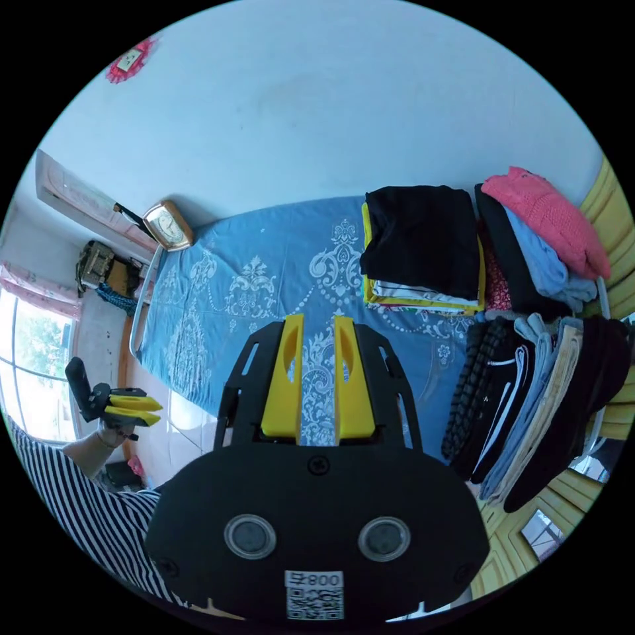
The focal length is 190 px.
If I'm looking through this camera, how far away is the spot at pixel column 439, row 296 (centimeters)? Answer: 37
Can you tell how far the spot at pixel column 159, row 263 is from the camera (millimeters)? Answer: 973
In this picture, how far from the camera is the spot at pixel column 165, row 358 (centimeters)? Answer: 78
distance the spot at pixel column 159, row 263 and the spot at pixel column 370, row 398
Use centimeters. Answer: 152
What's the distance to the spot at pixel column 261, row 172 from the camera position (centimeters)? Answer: 55
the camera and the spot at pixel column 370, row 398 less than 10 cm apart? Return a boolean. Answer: True
